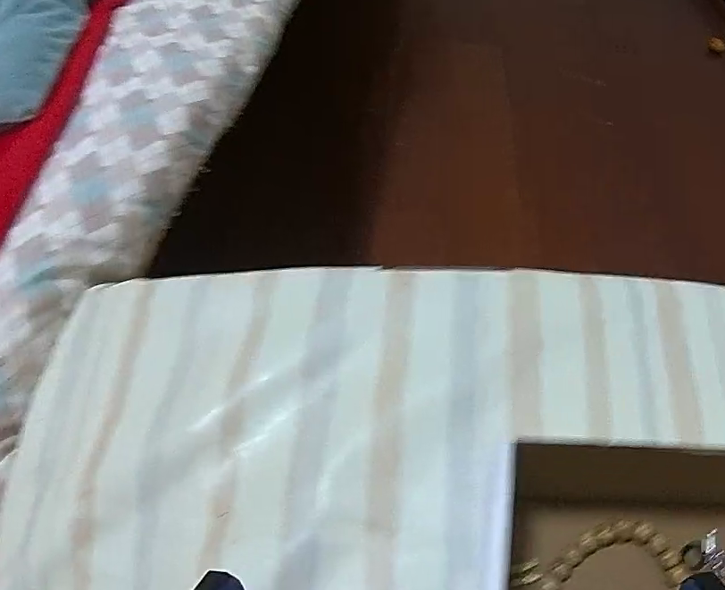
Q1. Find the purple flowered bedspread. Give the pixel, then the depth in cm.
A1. not in view

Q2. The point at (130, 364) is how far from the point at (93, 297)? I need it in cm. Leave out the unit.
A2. 7.5

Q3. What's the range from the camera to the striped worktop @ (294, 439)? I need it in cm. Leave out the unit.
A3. 25.4

